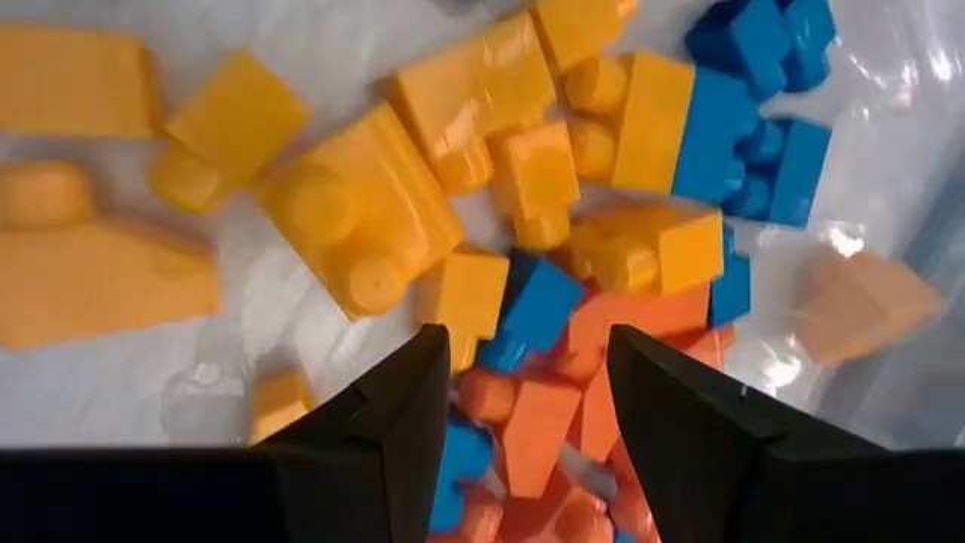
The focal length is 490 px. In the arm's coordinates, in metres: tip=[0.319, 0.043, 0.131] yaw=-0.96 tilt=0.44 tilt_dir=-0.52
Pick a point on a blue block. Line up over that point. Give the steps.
Blue block: pixel (545, 293)
Going straight down, the gripper lands at: (414, 280)
Gap right in the image: about 0.068 m
Gap up in the image: about -0.013 m
Image right, in the arm's axes = (cos(yaw), sin(yaw)) = (cos(-0.96), sin(-0.96)) = (0.574, -0.819)
Image up, in the arm's axes = (-sin(yaw), cos(yaw)) = (0.819, 0.574)
Move = gap right * image right + gap up * image up = 0.068 * (0.574, -0.819) + (-0.013) * (0.819, 0.574) = (0.028, -0.063) m
Goal = tip + move = (0.319, 0.043) + (0.028, -0.063) = (0.347, -0.020) m
Length of the move = sqrt(0.028^2 + (-0.063)^2) = 0.069 m
Lined up before the move (within 0.02 m)? 0.069 >= 0.02, so no
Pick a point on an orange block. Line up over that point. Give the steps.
Orange block: pixel (528, 404)
Going straight down, the gripper lands at: (414, 280)
Gap right in the image: about 0.063 m
Gap up in the image: about -0.071 m
Image right, in the arm's axes = (cos(yaw), sin(yaw)) = (cos(-0.96), sin(-0.96)) = (0.574, -0.819)
Image up, in the arm's axes = (-sin(yaw), cos(yaw)) = (0.819, 0.574)
Move = gap right * image right + gap up * image up = 0.063 * (0.574, -0.819) + (-0.071) * (0.819, 0.574) = (-0.022, -0.092) m
Goal = tip + move = (0.319, 0.043) + (-0.022, -0.092) = (0.297, -0.049) m
Length of the move = sqrt((-0.022)^2 + (-0.092)^2) = 0.095 m
Lined up before the move (within 0.02 m)? 0.095 >= 0.02, so no
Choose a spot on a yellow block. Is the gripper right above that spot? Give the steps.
Yellow block: pixel (79, 89)
Going straight down, the gripper lands at: (414, 280)
Gap right in the image: about -0.102 m
Gap up in the image: about 0.065 m
Image right, in the arm's axes = (cos(yaw), sin(yaw)) = (cos(-0.96), sin(-0.96)) = (0.574, -0.819)
Image up, in the arm's axes = (-sin(yaw), cos(yaw)) = (0.819, 0.574)
Move = gap right * image right + gap up * image up = -0.102 * (0.574, -0.819) + 0.065 * (0.819, 0.574) = (-0.005, 0.121) m
Goal = tip + move = (0.319, 0.043) + (-0.005, 0.121) = (0.314, 0.164) m
Length of the move = sqrt((-0.005)^2 + 0.121^2) = 0.121 m
Lined up (within 0.02 m)? 0.121 >= 0.02, so no
